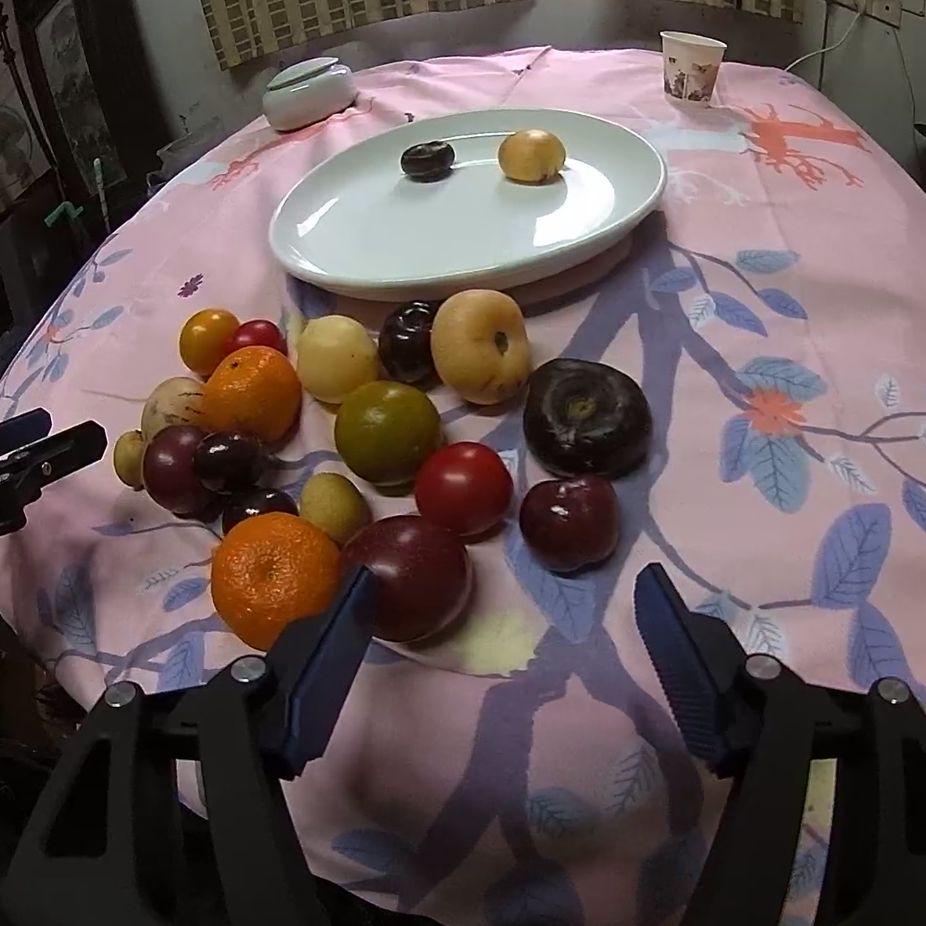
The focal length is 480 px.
The tan round fruit at (481, 349) and the paper cup: which of them is farther from the lens?

the paper cup

need distance the tan round fruit at (481, 349) to the orange fruit at (276, 569)
I need it in centimetres. Round it.

about 10 centimetres

What's the grasp width for the tan round fruit at (481, 349)? I need it in centimetres. Round it.

about 4 centimetres

Checking: how far is the orange fruit at (276, 569) from my camera right now? I need it in centimetres. Round it.

about 13 centimetres

So how far away from us is the white oval plate in this picture? I need it in centimetres. Round it.

about 29 centimetres

